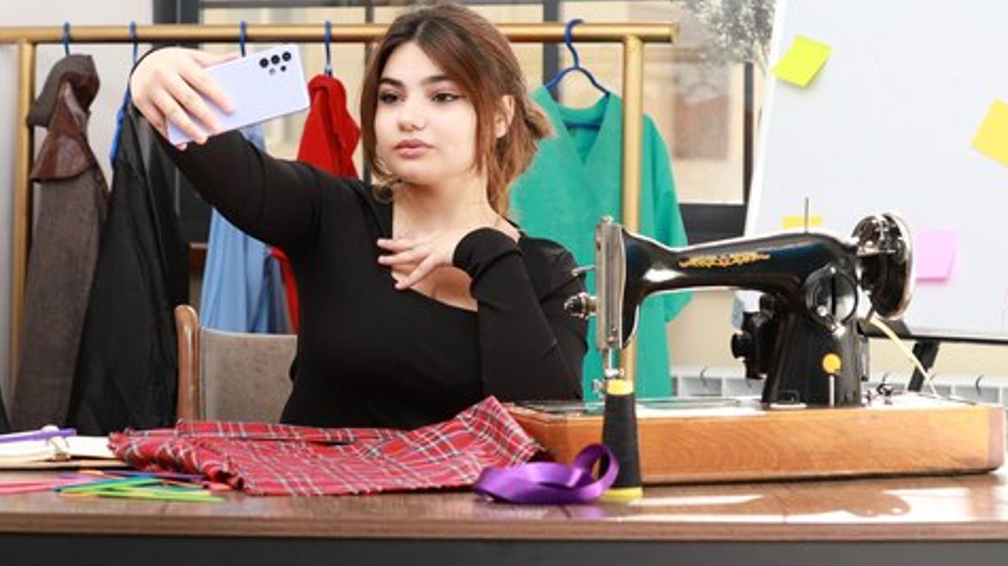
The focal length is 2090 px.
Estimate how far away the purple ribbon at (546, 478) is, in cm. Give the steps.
Opposite edges: (475, 491), (616, 459)
True span ≈ 14.1 cm
Span in pixels = √((616 − 475)² + (491 − 459)²) = 145 px
Distance from the camera = focal length × true span ÷ span in pixels = 2090 × 14.1 ÷ 145 = 203.2 cm
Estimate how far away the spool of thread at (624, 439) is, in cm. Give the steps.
Opposite edges: (615, 378), (624, 499)
True span ≈ 12.1 cm
Span in pixels = √((624 − 615)² + (499 − 378)²) = 121 px
Distance from the camera = focal length × true span ÷ span in pixels = 2090 × 12.1 ÷ 121 = 209.0 cm
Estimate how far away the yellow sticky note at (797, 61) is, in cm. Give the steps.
Opposite edges: (818, 40), (786, 83)
True span ≈ 9.7 cm
Span in pixels = √((818 − 786)² + (83 − 40)²) = 54 px
Distance from the camera = focal length × true span ÷ span in pixels = 2090 × 9.7 ÷ 54 = 375.4 cm
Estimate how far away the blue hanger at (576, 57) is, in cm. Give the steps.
Opposite edges: (568, 20), (612, 94)
True span ≈ 16.6 cm
Span in pixels = √((612 − 568)² + (94 − 20)²) = 86 px
Distance from the camera = focal length × true span ÷ span in pixels = 2090 × 16.6 ÷ 86 = 403.4 cm
